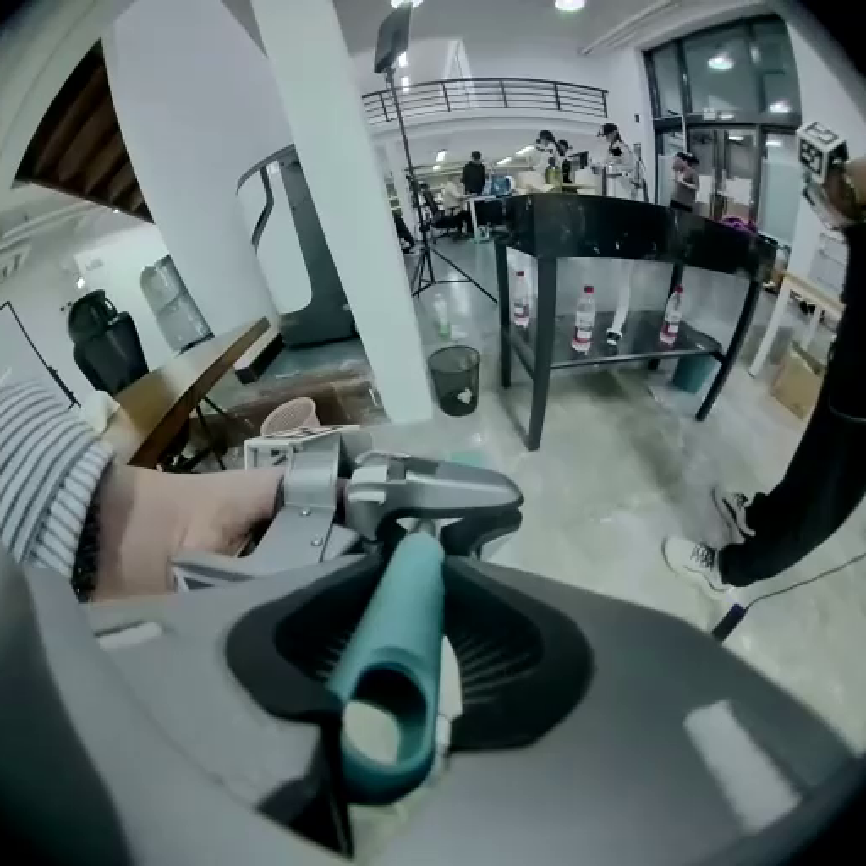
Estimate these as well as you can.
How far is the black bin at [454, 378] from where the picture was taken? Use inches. It's about 43.4 inches away.
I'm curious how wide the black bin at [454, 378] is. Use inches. I'd say 8.2 inches.
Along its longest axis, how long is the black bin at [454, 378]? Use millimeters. I make the black bin at [454, 378] about 336 millimeters.
